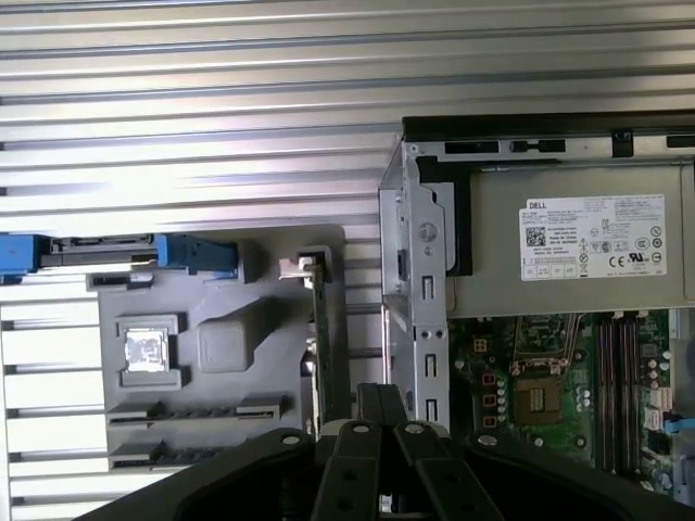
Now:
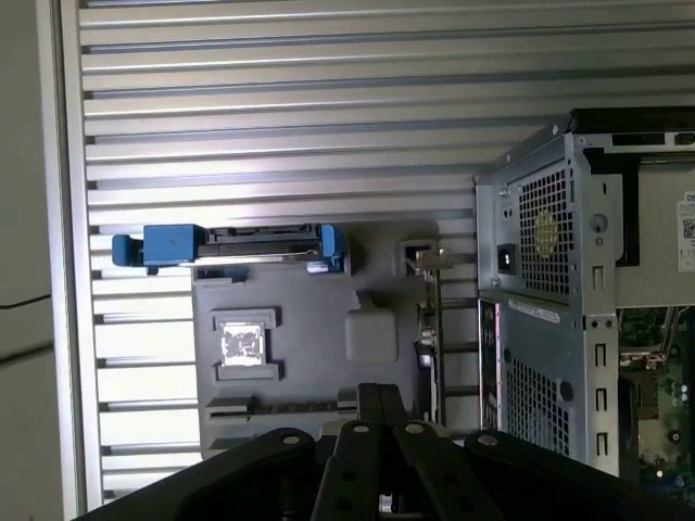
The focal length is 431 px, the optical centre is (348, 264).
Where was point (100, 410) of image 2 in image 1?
[8, 417]
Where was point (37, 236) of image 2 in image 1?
hidden
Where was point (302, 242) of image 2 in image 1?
[144, 252]
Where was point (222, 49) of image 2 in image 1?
[127, 56]
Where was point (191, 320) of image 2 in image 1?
[98, 326]
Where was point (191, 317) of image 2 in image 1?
[98, 323]
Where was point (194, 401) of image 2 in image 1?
[101, 406]
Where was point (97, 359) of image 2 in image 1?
[5, 366]
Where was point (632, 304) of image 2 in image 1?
[475, 313]
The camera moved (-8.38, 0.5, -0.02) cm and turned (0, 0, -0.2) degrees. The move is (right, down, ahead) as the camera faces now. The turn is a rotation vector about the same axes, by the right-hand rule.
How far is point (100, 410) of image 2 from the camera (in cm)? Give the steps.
In image 1: (8, 417)
Lens distortion: small
Without the rotation = (8, 417) rotated by (0, 0, 0.2) degrees = (7, 416)
Shift in x = 7 − 100 = -93 px
Pixels from centre = 7 − 348 = -341 px
Depth = (focal length × move right − pixels from centre × move ahead) ÷ shift = (431 × (-8.38) − (-341) × (-0.02)) ÷ (-93) = (-3611.78 − 6.82) ÷ (-93) = -3618.6 ÷ (-93) = 38.9 cm
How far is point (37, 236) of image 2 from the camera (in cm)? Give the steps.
In image 1: hidden, so can't triangulate
Estimated depth ≈ 119.3 cm
